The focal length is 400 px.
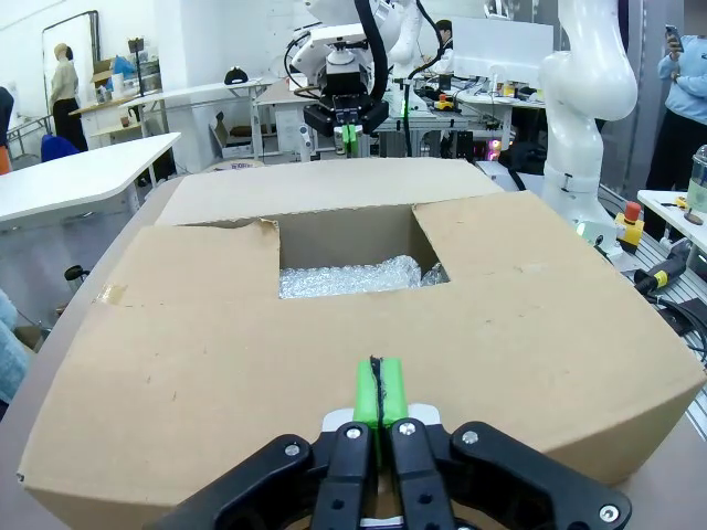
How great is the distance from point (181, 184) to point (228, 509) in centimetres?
39.4

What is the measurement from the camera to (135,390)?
0.164 m

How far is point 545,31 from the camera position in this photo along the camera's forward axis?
174.6cm

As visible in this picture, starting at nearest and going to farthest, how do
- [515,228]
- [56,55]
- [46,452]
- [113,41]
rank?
[46,452] < [515,228] < [56,55] < [113,41]

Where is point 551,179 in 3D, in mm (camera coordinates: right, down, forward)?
(362, -164, 650)

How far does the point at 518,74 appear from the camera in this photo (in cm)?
192.4

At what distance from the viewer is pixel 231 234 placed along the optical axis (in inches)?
12.14

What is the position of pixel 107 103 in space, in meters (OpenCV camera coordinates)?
(-2.290, -1.567, 3.037)

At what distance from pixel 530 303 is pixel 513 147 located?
2149 millimetres

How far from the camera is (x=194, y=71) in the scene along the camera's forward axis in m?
3.291

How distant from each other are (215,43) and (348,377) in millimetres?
4517

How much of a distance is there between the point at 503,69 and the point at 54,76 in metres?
4.179

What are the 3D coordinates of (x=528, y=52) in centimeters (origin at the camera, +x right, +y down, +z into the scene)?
(98.8, -121.5, 184.9)

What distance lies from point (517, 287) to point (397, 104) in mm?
1971

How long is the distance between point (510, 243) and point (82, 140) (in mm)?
4217

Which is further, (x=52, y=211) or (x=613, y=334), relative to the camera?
(x=52, y=211)

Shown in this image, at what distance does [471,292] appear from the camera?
22.5 cm

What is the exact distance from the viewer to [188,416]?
6.04 inches

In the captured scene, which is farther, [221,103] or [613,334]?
[221,103]

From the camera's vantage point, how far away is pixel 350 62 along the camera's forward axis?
535 millimetres

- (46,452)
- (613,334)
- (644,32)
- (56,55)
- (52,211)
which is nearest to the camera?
(46,452)

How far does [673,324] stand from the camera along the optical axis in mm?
512
